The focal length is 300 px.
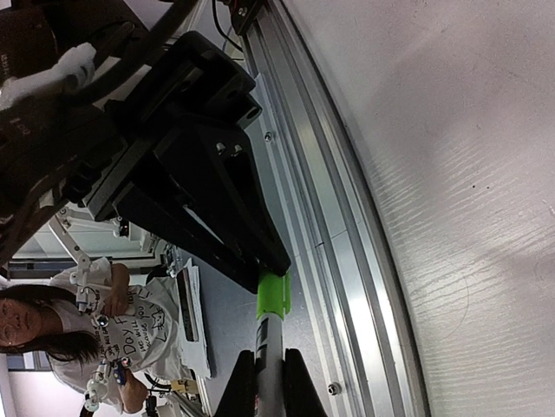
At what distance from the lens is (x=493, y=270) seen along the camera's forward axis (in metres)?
0.130

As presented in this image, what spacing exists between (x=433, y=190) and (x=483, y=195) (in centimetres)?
3.4

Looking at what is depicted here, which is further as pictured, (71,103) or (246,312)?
(246,312)

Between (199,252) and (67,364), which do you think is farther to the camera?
(67,364)

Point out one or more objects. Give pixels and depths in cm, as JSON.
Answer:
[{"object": "person", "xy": [52, 322], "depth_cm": 78.9}, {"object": "marker", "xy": [270, 348], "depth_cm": 9.3}]

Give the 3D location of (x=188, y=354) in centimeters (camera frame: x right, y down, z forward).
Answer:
(-18.4, 32.4, 59.6)

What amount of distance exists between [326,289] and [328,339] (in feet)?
0.139

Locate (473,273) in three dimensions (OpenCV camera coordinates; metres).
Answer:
(0.115, 0.036, 0.141)

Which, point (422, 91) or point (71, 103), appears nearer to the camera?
point (71, 103)

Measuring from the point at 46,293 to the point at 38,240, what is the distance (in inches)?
79.67

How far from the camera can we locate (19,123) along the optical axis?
46mm

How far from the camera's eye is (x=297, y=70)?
27.0 centimetres

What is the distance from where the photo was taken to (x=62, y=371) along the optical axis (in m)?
0.764

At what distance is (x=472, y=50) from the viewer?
5.22 inches

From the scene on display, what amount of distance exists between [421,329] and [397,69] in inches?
7.01

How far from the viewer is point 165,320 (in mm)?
859

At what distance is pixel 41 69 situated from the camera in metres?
0.107

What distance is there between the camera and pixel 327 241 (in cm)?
23.6
